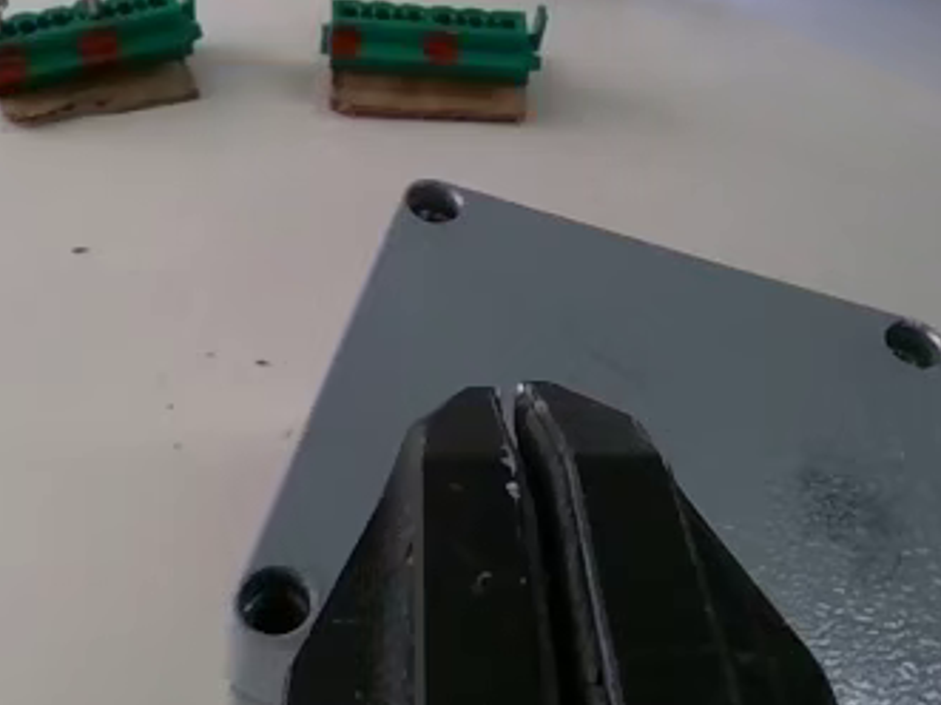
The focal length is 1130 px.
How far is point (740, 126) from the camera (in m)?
0.261
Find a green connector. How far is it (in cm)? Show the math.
Position in the image: (373, 38)
Opposite edges: (322, 36), (538, 46)
Span in the image = √((538 − 322)² + (46 − 36)²) = 216 px
Actual span ≈ 4.8 cm
Depth = focal length × actual span / span in the image = 1130 × 4.8 / 216 = 25.1 cm
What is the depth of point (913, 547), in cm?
12.9
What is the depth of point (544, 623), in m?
0.065
